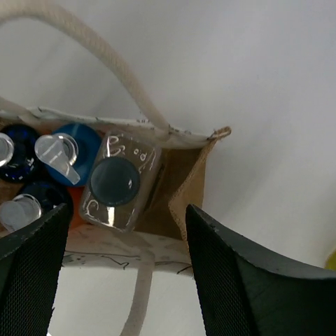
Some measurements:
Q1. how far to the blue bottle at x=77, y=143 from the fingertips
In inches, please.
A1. Roughly 3.7 in.

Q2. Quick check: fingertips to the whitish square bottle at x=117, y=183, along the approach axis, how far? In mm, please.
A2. Roughly 32 mm.

